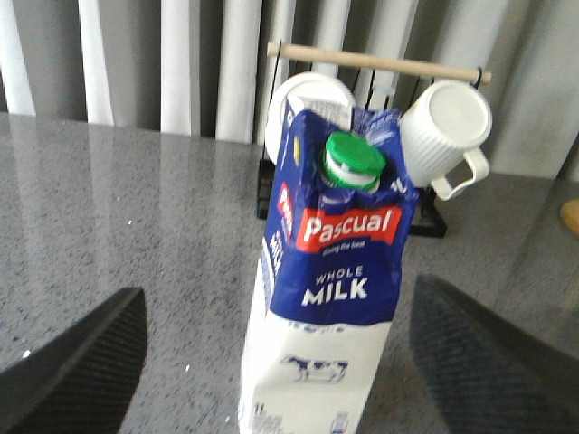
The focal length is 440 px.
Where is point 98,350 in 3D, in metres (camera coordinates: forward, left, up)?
(0.087, 0.037, -0.029)

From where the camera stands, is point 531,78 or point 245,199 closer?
point 245,199

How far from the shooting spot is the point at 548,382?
6.7cm

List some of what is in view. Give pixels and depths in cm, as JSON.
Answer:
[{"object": "milk", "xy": [330, 272], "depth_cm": 21.8}]

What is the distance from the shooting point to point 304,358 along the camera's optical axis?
0.805ft

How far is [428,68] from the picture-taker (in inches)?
19.10

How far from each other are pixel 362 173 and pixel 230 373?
0.654 ft

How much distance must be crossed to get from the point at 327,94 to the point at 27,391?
38.5 cm

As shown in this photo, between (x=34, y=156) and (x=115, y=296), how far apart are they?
538 mm

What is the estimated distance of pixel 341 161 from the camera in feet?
0.667

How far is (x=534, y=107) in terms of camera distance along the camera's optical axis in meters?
0.675

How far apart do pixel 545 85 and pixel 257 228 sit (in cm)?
48.4

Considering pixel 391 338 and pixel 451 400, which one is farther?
pixel 391 338

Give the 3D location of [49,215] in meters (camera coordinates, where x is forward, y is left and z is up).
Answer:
(0.460, 0.246, -0.017)

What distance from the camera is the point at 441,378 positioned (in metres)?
0.101

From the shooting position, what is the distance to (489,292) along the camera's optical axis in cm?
45.0

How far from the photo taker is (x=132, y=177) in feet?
1.807

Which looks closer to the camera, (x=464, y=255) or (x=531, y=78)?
(x=464, y=255)
